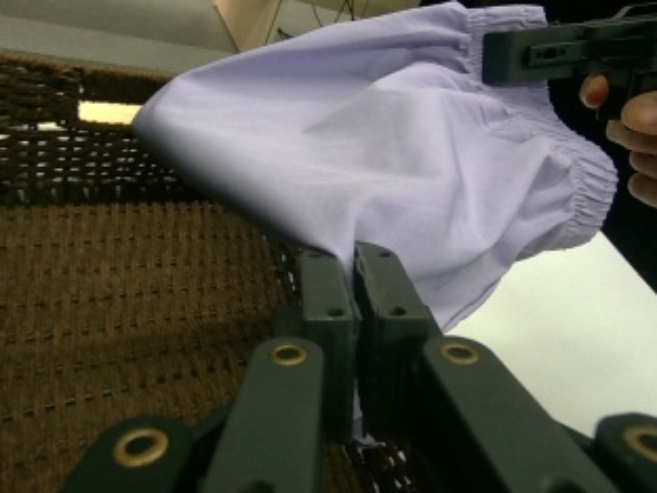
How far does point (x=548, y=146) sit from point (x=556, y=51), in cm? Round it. 6
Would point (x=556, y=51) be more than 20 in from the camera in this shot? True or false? False.
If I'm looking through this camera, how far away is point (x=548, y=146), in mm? 187
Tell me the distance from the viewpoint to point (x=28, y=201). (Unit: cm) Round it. 35
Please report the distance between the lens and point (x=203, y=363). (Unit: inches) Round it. 13
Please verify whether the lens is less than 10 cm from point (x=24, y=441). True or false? False.
